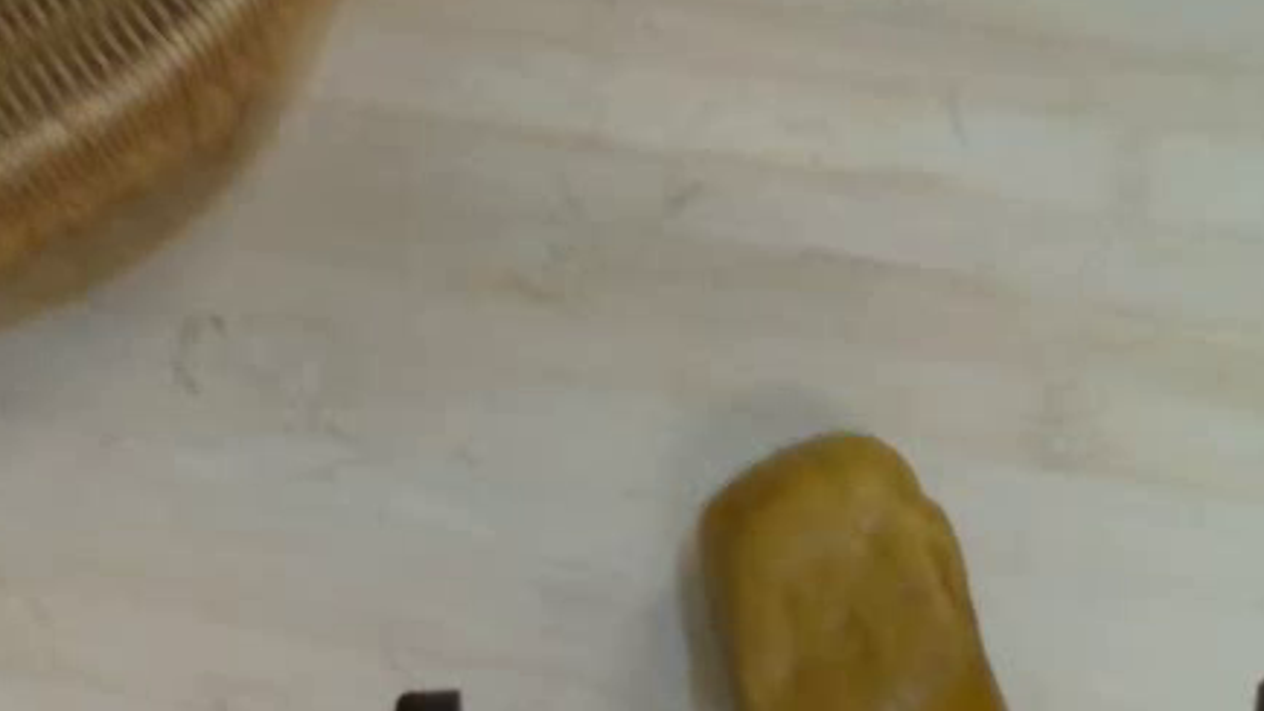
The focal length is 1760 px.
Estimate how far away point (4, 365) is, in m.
0.462
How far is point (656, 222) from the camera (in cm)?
46.0
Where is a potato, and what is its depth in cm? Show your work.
Pixel: (872, 706)
Opposite edges: (734, 686), (974, 616)
Span in pixels = sqrt((974 - 734)**2 + (686 - 616)**2) = 250 px
True span ~ 5.3 cm
Distance from the camera = focal length * true span / span in pixels = 1760 * 5.3 / 250 = 37.3 cm
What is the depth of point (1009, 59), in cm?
46.8
